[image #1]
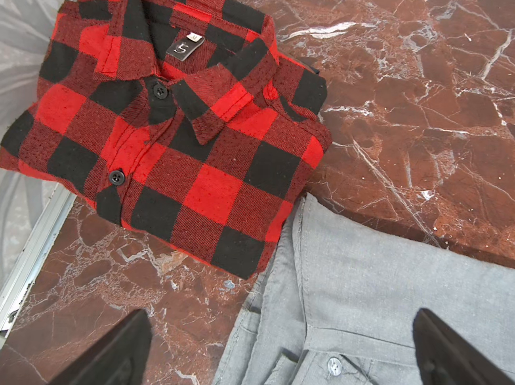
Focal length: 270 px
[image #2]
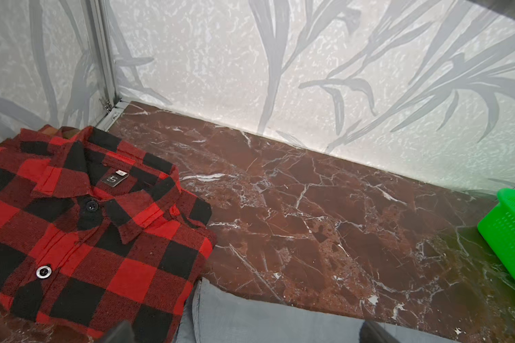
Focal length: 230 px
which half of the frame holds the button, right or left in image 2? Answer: left
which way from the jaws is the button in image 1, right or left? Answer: left
